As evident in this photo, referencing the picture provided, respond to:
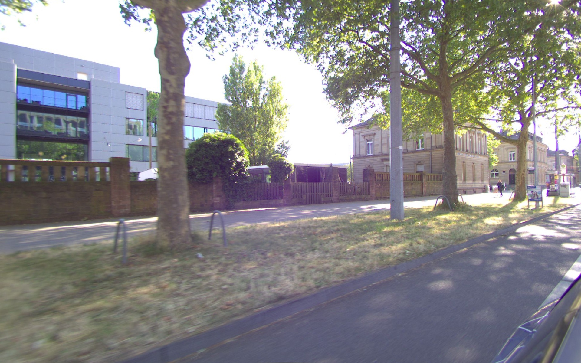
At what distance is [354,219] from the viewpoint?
11.0 meters

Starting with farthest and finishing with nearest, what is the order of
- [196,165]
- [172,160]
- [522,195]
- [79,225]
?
1. [522,195]
2. [196,165]
3. [79,225]
4. [172,160]

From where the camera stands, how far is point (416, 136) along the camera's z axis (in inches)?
1196

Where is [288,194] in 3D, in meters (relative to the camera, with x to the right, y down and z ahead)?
(0.12, 1.03, 19.10)

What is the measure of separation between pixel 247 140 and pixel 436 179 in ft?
70.2

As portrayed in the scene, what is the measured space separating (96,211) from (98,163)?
6.28ft

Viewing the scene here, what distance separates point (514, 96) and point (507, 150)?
5978 centimetres

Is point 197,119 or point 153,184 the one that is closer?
point 153,184

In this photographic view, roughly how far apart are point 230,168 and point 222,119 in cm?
1760

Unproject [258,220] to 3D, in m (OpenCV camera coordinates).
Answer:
(-1.07, 1.59, 11.62)

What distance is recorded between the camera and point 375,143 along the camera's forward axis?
41574 millimetres

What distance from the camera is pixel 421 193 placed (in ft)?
99.7

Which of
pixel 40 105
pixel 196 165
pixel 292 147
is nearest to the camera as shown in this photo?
pixel 196 165

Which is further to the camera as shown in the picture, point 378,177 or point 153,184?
point 378,177

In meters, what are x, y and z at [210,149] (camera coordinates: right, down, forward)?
(-3.95, -1.44, 15.53)

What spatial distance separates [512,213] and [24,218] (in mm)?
18950

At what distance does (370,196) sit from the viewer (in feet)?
81.4

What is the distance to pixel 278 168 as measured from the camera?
1870 centimetres

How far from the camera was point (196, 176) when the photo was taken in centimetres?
1530

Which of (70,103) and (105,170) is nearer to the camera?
(105,170)

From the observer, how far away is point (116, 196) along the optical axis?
12.9 m

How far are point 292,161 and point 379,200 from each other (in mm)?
7444

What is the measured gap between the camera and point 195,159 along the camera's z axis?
1555 cm
